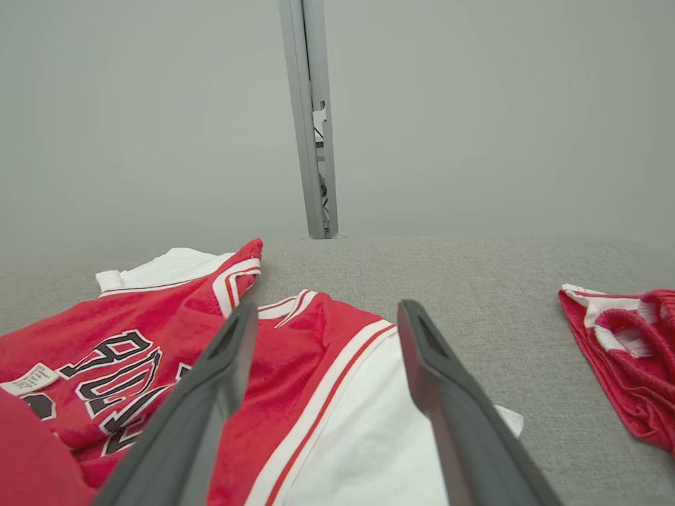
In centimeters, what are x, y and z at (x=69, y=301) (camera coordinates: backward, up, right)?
(-33.2, -4.9, -27.2)

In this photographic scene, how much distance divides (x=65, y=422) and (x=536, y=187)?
78.3 centimetres

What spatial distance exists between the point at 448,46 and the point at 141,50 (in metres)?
0.529

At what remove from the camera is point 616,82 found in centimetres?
61.2

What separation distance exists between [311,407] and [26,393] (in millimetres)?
195

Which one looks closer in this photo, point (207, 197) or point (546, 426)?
point (546, 426)

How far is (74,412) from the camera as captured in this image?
18.9 centimetres

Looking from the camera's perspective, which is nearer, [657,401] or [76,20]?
[657,401]

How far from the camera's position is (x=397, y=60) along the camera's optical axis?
2.025 feet

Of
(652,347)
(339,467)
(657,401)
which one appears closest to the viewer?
(339,467)

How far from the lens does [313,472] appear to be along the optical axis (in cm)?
16.2

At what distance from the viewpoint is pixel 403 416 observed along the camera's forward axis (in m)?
0.189

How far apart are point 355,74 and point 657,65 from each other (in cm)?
50.4

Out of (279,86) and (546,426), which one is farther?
(279,86)

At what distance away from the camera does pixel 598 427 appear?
0.625 feet

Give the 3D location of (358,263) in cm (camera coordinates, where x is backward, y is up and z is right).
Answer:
(-37.2, -1.2, 2.2)

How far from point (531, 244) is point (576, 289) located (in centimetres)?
12.6

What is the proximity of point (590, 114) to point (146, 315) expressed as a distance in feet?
2.503

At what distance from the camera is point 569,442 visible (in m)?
0.183

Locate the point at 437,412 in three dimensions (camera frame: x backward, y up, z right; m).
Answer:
(-0.073, -0.034, 0.021)

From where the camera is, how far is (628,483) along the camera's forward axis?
0.538 ft

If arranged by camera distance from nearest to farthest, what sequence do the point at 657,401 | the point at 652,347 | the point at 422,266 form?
the point at 657,401 → the point at 652,347 → the point at 422,266

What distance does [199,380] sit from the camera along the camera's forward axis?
0.073m
